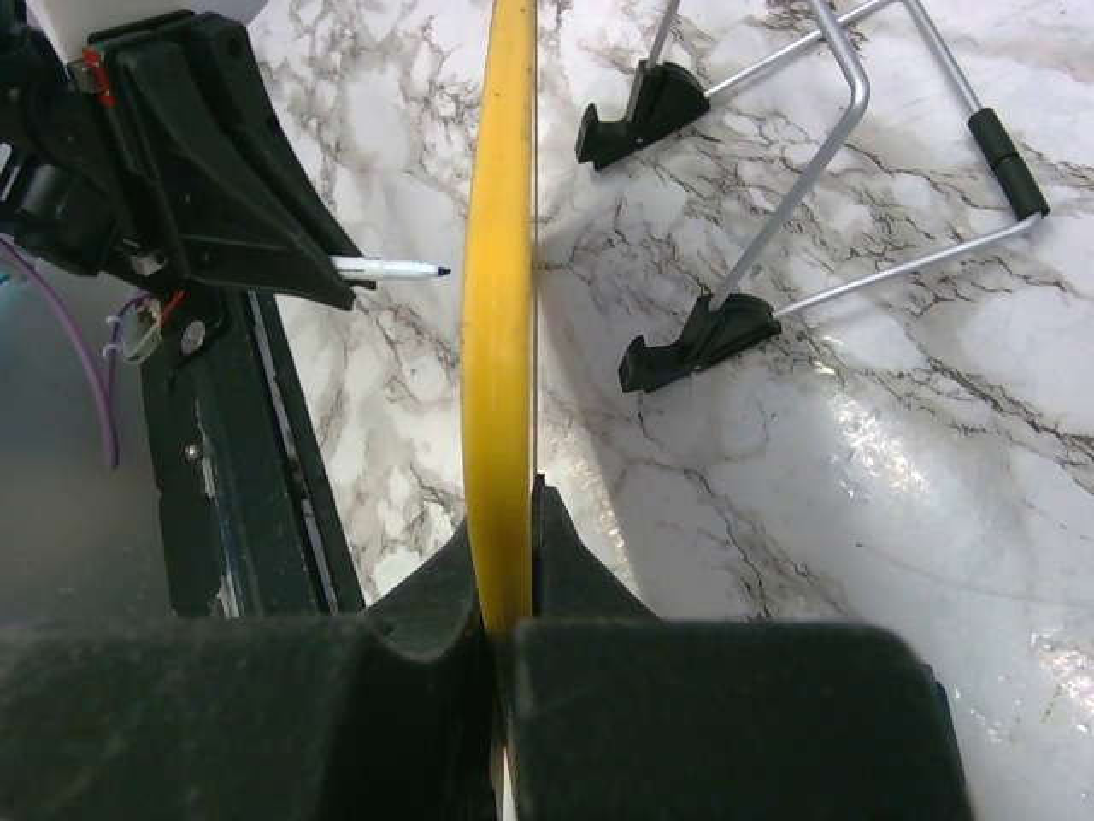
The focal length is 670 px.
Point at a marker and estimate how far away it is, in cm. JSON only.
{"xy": [359, 269], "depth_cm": 29.7}
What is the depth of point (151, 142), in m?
0.27
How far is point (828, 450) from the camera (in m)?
0.28
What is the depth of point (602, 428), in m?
0.33
